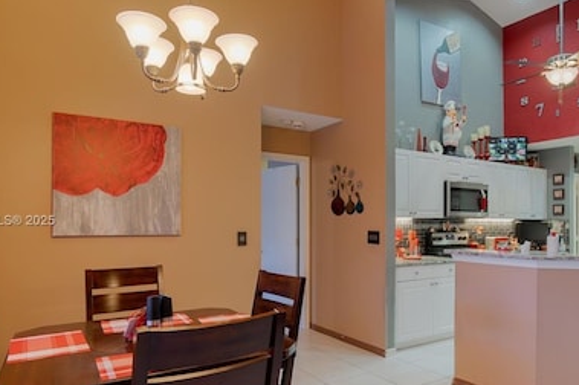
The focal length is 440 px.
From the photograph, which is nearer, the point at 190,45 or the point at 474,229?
the point at 190,45

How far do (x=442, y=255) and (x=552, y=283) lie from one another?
247cm

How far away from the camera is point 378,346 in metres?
4.15

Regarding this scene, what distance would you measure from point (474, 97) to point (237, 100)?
3538 millimetres

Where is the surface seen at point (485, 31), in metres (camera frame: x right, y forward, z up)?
(2.84, 6.17, 2.32)

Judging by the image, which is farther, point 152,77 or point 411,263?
point 411,263

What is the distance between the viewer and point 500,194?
18.5 ft

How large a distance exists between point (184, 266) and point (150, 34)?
7.54 ft

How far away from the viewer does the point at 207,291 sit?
4.07 m

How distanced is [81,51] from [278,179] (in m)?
2.61

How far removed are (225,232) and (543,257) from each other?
8.87 ft

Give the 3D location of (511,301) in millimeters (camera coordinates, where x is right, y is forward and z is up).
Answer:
(1551, 2842, -764)

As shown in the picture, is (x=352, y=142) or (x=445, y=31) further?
(x=445, y=31)

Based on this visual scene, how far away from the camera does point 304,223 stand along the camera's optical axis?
5324 mm

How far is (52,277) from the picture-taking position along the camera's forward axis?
3.59 meters

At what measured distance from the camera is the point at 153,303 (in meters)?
2.18

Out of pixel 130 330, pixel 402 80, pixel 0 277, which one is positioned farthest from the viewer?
pixel 402 80

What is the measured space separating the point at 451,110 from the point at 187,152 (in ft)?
10.7

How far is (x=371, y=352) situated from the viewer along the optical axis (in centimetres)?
422

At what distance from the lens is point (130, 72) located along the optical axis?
3918mm

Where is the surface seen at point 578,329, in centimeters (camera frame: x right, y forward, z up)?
(189, 259, -90)

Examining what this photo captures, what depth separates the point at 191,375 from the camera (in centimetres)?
133

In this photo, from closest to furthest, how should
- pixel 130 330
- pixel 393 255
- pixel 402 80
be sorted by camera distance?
pixel 130 330 < pixel 393 255 < pixel 402 80
